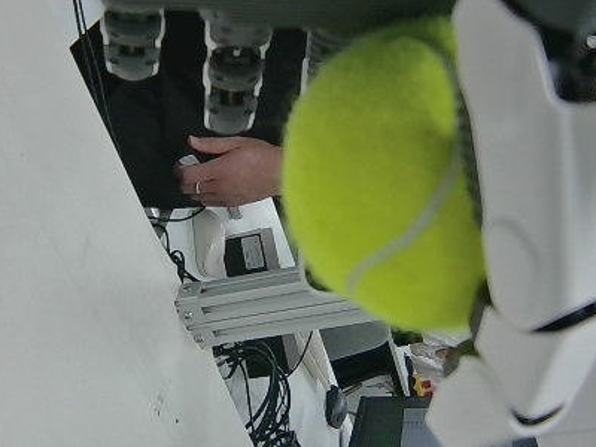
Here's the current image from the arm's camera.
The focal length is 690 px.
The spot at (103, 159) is 0.000 metres above the table.
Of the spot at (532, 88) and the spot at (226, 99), the spot at (532, 88) is higher.
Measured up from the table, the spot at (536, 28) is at 0.301 metres.
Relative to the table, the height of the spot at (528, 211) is 0.297 metres.
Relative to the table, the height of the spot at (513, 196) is 0.295 metres.
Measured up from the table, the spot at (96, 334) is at 0.000 metres.
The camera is 0.288 metres above the table.
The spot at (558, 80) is 0.302 metres above the table.
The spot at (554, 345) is 0.297 metres above the table.
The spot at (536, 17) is 0.301 metres above the table.
